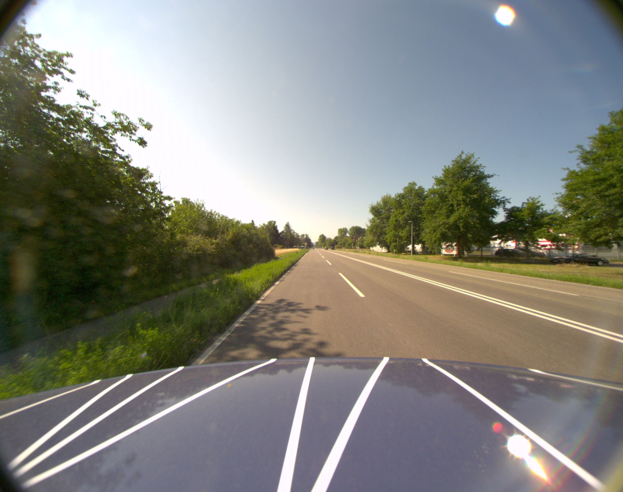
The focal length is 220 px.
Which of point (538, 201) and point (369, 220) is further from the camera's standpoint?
point (369, 220)

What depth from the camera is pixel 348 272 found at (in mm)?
13829

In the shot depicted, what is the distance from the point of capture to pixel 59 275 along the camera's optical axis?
17.5ft

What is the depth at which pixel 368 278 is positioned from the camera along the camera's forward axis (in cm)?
1097

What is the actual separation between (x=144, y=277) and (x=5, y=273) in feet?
14.7

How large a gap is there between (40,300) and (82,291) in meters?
0.81

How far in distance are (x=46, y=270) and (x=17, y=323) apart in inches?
47.5

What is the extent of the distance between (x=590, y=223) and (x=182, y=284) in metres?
21.5

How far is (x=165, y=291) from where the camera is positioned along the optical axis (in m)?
8.57

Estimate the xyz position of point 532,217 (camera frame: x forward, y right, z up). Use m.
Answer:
(26.52, 26.71, 3.80)

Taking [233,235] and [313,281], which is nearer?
[313,281]

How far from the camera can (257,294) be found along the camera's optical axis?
7.12 metres

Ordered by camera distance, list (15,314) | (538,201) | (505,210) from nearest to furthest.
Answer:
(15,314), (538,201), (505,210)

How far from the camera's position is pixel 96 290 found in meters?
6.29

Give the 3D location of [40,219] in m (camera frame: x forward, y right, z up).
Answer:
(5.04, -6.27, 0.67)

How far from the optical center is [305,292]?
313 inches

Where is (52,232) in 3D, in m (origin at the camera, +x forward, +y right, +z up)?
(5.34, -6.36, 0.39)

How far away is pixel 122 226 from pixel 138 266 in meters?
1.79

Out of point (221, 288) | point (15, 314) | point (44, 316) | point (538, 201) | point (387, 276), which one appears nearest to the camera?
point (15, 314)

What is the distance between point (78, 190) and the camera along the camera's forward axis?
5.76m

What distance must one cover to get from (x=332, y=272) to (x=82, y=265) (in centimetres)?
1130

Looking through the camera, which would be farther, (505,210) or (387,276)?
(505,210)

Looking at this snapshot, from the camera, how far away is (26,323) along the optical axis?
4.36m
